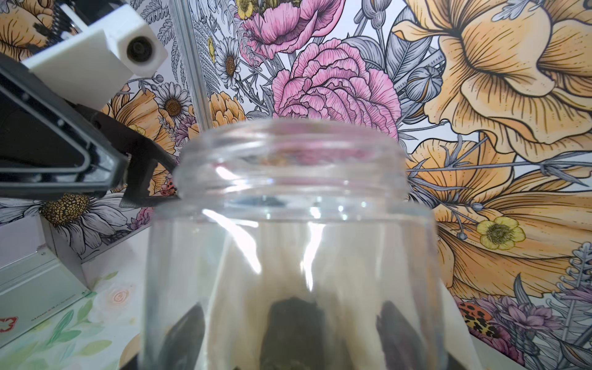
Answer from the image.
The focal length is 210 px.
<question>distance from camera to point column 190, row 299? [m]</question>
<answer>about 0.186 m</answer>
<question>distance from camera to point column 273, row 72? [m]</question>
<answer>about 0.507 m</answer>
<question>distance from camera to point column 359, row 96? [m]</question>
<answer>about 0.409 m</answer>
